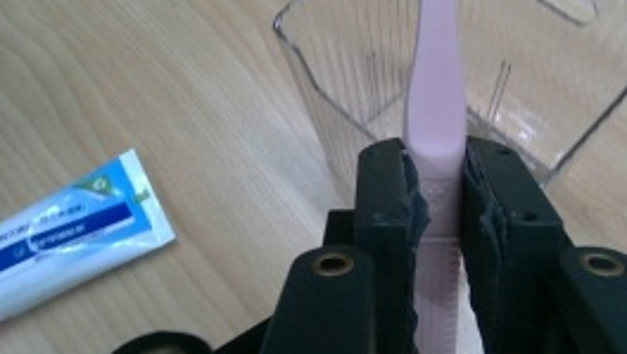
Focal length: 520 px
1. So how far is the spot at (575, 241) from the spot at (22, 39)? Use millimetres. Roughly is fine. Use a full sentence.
Taking depth into account, the spot at (575, 241) and the spot at (22, 39) are 350 millimetres apart.
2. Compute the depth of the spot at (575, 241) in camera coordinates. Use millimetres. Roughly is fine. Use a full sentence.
The distance from the camera to the spot at (575, 241) is 238 millimetres.
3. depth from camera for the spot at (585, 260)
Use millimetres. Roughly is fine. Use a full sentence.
From the viewpoint of this photo, the spot at (585, 260) is 67 millimetres away.
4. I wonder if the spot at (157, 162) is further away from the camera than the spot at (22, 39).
no
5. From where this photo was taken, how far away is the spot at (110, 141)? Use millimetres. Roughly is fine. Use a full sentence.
Along the camera's viewing axis, the spot at (110, 141) is 306 millimetres out.
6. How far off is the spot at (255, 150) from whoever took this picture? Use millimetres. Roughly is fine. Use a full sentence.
From where the picture was taken, the spot at (255, 150) is about 288 millimetres away.
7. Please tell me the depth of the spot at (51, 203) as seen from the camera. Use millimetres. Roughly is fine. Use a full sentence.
The spot at (51, 203) appears at a camera distance of 272 millimetres.
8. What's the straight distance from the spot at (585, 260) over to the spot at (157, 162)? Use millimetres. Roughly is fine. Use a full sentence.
The real-world distance between the spot at (585, 260) and the spot at (157, 162) is approximately 258 millimetres.
